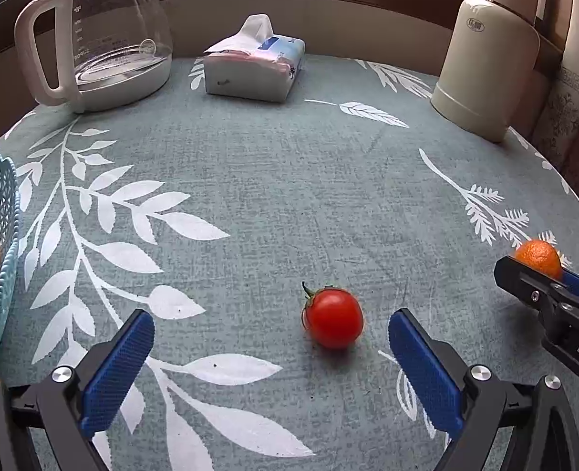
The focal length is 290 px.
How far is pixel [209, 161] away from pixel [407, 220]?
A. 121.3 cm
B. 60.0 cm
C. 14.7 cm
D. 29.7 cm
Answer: C
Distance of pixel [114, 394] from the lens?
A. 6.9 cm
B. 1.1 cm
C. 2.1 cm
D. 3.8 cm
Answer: A
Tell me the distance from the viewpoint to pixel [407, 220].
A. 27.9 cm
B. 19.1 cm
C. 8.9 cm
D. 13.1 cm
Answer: B
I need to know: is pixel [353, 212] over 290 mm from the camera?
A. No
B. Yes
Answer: A
